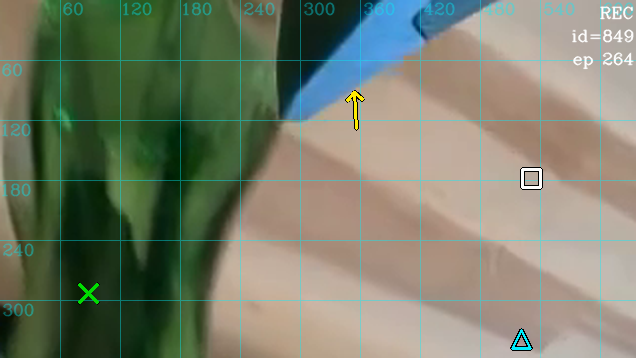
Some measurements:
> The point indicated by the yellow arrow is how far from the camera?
About 6.8 inches
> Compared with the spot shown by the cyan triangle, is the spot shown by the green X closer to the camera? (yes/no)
Yes
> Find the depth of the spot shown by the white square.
About 7.7 inches
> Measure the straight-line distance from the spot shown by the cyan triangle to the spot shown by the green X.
About 6.9 inches
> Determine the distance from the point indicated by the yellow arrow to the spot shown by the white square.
About 2.3 inches
